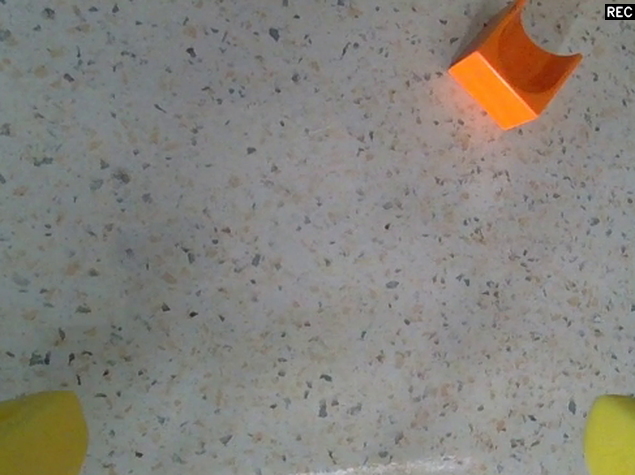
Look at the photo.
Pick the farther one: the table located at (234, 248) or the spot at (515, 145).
The spot at (515, 145)
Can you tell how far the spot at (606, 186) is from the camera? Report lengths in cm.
20.1 cm
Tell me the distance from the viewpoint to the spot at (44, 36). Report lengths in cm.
14.8 cm
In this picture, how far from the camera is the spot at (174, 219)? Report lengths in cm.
15.6 cm
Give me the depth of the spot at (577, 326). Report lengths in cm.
19.5 cm
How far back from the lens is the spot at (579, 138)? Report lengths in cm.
19.8 cm
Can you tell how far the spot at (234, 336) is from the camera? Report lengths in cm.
15.9 cm
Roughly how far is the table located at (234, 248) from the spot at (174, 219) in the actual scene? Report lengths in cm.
2.0 cm
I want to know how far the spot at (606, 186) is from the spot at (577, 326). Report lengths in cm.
5.7 cm
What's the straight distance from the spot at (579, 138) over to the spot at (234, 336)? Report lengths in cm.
15.3 cm
